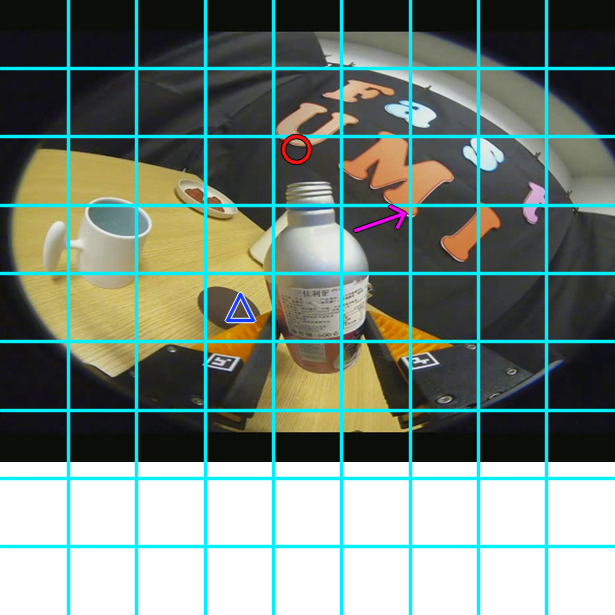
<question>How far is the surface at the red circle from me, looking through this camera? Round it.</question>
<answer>Approximately 0.90 meters.</answer>
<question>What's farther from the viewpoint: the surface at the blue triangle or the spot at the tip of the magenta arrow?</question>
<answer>The spot at the tip of the magenta arrow is the farther one.</answer>
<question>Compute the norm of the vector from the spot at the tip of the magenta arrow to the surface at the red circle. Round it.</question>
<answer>Close to 0.56 meters.</answer>
